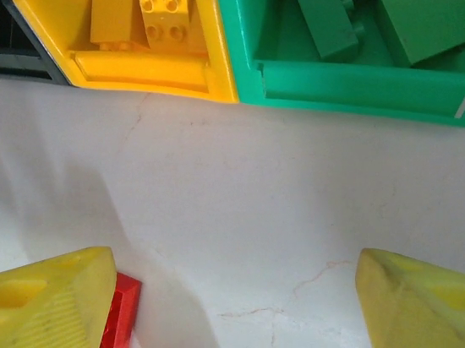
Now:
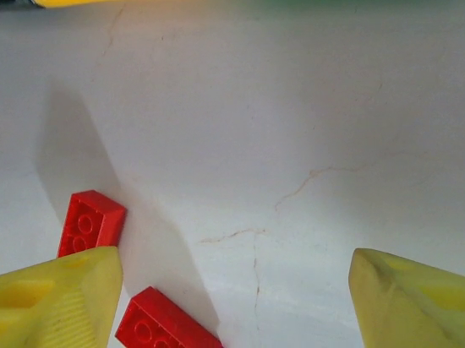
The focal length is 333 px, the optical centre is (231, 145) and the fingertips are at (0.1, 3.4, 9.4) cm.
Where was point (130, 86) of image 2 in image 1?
[156, 163]
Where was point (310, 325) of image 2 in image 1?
out of view
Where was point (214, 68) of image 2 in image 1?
[241, 159]
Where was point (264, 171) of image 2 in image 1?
[284, 258]
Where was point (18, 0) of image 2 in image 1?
[54, 79]
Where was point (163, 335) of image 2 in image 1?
out of view
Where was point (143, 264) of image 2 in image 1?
[161, 335]
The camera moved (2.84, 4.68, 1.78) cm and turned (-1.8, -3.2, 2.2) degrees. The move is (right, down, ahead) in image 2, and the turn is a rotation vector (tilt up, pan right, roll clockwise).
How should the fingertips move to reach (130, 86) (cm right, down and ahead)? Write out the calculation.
Match in image 1: (156, 163)
Lens distortion: small
Corrected for the turn = (156, 163) rotated by (1.8, 3.2, -2.2) degrees = (176, 155)
Parallax in y = 155 - 86 = 69 px
Pixels from centre = 155 - 145 = 10 px
Depth = (focal length * move down - pixels from centre * move ahead) / parallax = (333 * 4.68 - 10 * 1.78) / 69 = (1558.44 - 17.8) / 69 = 1540.64 / 69 = 22.3 cm
Right of the camera = (x - centre x) * depth / focal length = (130 - 231) * 22.3 / 333 = -6.8 cm
Down from the camera = (y - centre y) * depth / focal length = (86 - 145) * 22.3 / 333 = -4.0 cm
Offset = (right, down, depth) - fingertips = (-6.8, -4.0, 22.3) - (0.1, 3.4, 9.4) = (-6.9, -7.4, 12.9) cm
Would the fingertips close on that exact spot? no
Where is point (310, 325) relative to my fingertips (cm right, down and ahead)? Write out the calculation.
Match in image 1: out of view, so can't triangulate
Estimated depth ~ 18.0 cm
Right of the camera = (x - centre x) * depth / focal length = (310 - 231) * 18.0 / 333 = 4.3 cm
Down from the camera = (y - centre y) * depth / focal length = (325 - 145) * 18.0 / 333 = 9.7 cm
Offset = (right, down, depth) - fingertips = (4.3, 9.7, 18.0) - (0.1, 3.4, 9.4) = (4.2, 6.3, 8.6) cm
Would the fingertips close on that exact spot? no
